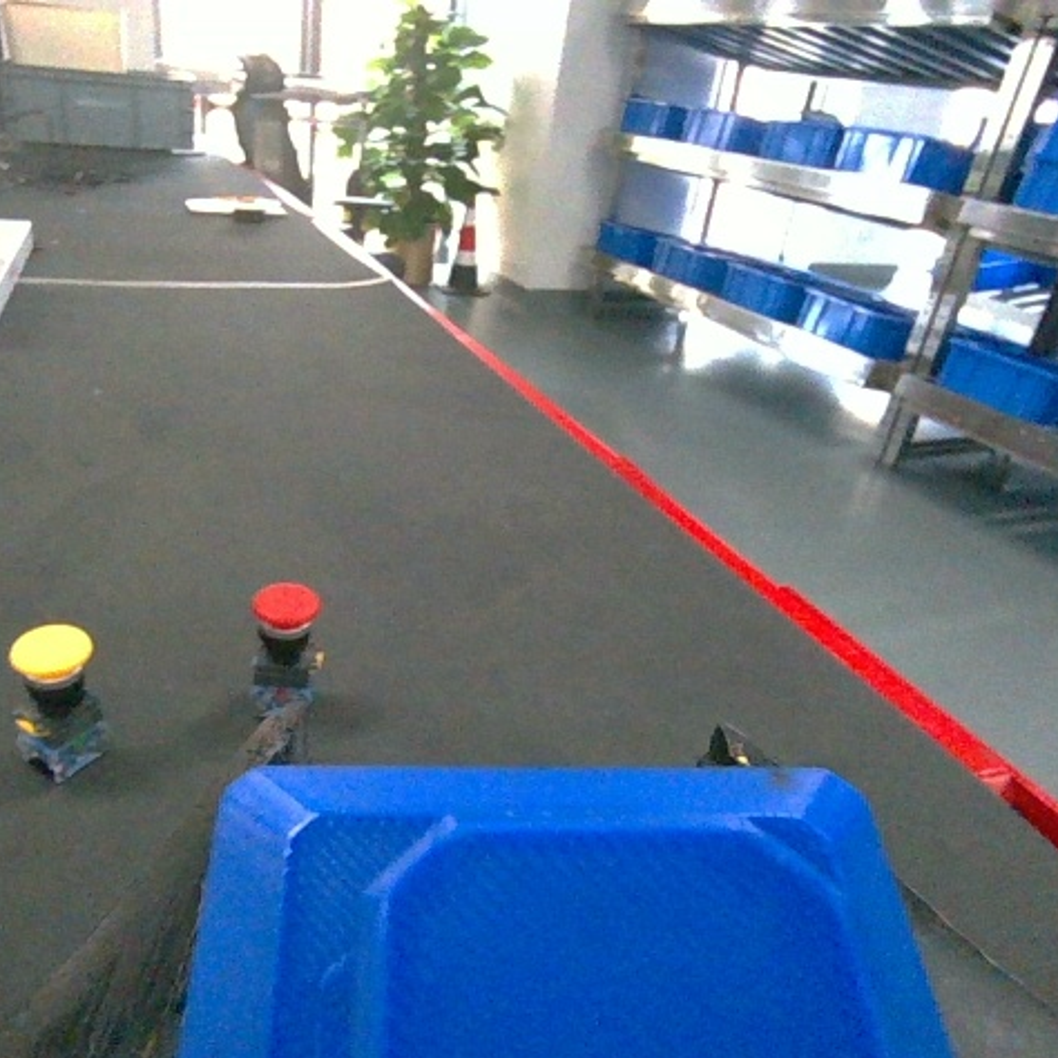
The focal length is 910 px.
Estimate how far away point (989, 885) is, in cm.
49.0
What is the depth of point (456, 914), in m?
0.06
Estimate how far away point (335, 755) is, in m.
0.52
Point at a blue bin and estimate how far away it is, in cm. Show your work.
Position in the image: (422, 920)
Edges: (202, 919), (907, 919)
Apparent span = 907 - 202 = 705 px
Actual span ~ 5.1 cm
Depth = focal length * actual span / apparent span = 910 * 5.1 / 705 = 6.6 cm
